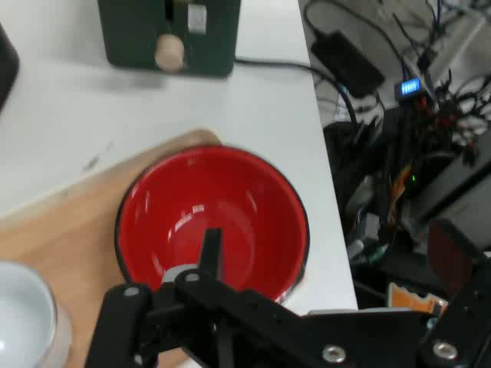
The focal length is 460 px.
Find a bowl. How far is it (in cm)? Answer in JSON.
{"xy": [223, 215], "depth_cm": 43.4}
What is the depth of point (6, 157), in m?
0.435
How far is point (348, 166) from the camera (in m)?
0.905
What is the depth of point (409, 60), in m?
1.207
